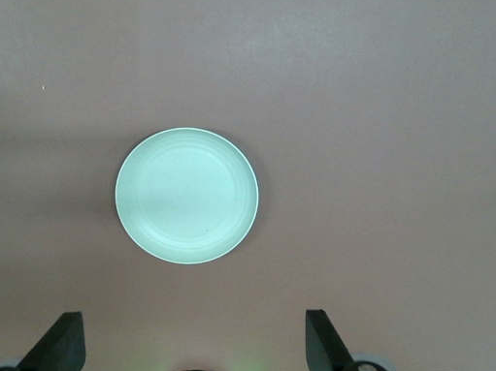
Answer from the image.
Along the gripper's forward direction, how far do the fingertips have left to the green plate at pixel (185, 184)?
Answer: Approximately 44.1 centimeters.
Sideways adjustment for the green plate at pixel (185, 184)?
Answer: Roughly 3.9 centimeters to the left.
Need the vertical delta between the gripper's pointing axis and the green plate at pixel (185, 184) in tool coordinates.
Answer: I'd say 0.4 centimeters up.
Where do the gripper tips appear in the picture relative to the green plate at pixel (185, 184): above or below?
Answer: The gripper tips appear below the green plate at pixel (185, 184) in the picture.
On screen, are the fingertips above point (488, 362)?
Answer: Yes.
